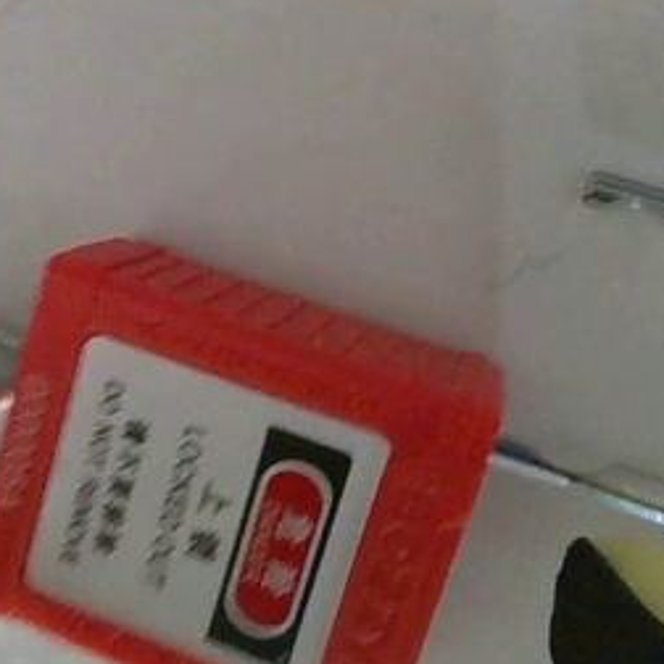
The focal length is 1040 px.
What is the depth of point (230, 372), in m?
0.096
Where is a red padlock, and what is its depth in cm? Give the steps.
Pixel: (238, 475)
Edges: (5, 425), (447, 574)
Size in pixels = sqrt((447 - 5)^2 + (574 - 425)^2) = 466 px
Physical size: about 4.4 cm
Distance = focal length * physical size / size in pixels = 1040 * 4.4 / 466 = 9.8 cm
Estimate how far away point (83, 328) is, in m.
0.099
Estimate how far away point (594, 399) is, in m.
0.106
